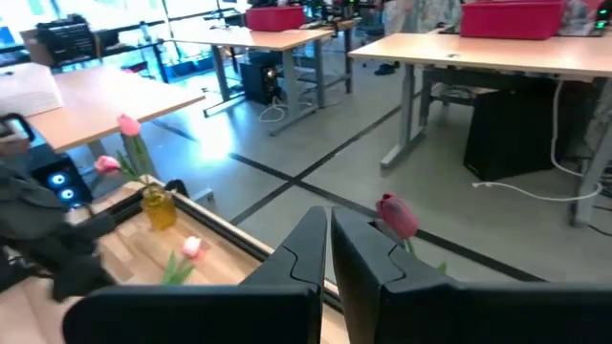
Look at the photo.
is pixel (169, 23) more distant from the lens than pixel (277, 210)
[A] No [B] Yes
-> B
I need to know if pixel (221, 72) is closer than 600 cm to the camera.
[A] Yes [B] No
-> A
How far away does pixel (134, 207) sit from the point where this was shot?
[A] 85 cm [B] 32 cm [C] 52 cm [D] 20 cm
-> A
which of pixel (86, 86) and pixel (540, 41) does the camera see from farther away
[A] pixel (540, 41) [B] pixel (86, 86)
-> B
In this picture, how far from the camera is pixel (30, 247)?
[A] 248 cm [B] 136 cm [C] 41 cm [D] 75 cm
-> C
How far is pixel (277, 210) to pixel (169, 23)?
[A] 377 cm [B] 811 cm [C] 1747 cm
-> A
